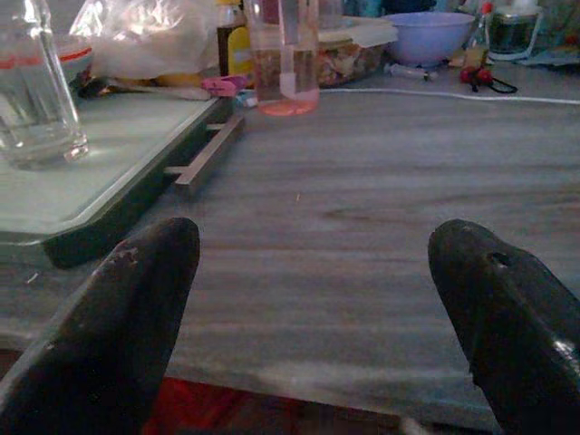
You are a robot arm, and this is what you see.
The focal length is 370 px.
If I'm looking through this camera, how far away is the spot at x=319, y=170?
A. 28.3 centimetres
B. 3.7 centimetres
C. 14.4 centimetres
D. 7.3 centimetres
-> A
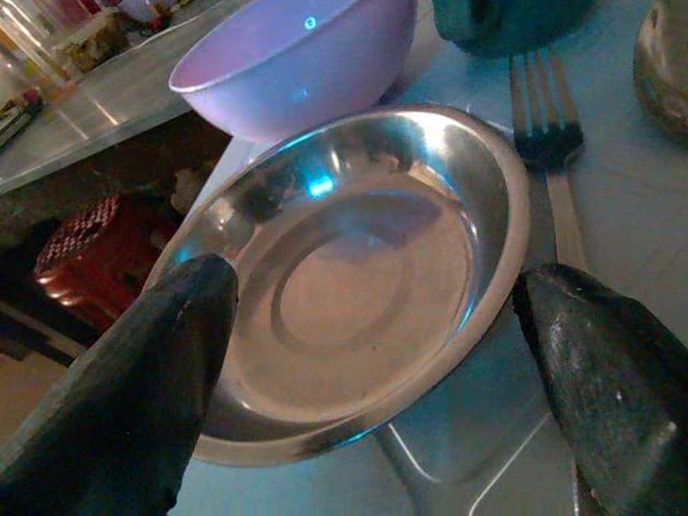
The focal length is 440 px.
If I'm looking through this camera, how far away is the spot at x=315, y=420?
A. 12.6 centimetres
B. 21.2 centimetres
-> A
